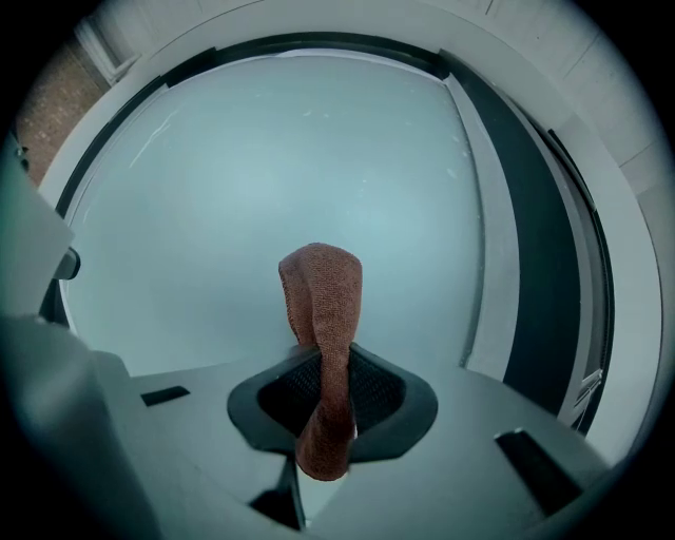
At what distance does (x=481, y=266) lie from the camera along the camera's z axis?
168 mm

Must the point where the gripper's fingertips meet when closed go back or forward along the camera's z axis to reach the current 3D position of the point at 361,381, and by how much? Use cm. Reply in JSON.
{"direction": "back", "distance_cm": 2.5}

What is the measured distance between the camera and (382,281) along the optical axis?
0.520 ft

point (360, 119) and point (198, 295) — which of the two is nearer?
point (198, 295)

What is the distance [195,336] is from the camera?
0.441ft

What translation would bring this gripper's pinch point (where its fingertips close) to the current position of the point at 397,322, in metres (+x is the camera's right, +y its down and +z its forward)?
(0.066, 0.003, 0.044)

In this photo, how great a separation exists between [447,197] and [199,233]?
33.0 cm

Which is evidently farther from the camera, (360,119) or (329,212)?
(360,119)

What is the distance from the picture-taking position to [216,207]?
0.547 ft

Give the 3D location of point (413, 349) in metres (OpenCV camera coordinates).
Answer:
(0.079, 0.086, 0.146)

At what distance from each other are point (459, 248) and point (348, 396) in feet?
0.657

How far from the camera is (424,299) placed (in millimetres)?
157

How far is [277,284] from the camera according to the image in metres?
0.152

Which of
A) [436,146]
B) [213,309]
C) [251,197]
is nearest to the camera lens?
[213,309]

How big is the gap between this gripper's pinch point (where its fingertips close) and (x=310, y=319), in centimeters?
2.1

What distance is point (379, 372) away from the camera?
0.070 meters

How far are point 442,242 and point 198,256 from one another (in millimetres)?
292

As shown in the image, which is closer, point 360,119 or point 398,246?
point 398,246

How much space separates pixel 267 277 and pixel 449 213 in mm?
237

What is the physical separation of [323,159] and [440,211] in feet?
0.551

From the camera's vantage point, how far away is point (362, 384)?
0.080m

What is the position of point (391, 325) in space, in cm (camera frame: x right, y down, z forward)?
(5.4, 5.8, 15.0)

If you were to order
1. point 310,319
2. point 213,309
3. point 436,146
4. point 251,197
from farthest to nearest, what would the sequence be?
point 436,146 → point 251,197 → point 213,309 → point 310,319

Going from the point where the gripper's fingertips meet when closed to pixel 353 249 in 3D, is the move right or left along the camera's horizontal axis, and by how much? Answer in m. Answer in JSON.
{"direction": "right", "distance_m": 0.023}

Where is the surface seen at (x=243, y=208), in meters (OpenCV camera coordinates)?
(-0.114, -0.071, 0.168)

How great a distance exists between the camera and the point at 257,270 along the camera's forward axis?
0.154 m

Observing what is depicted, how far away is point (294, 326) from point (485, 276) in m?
0.227
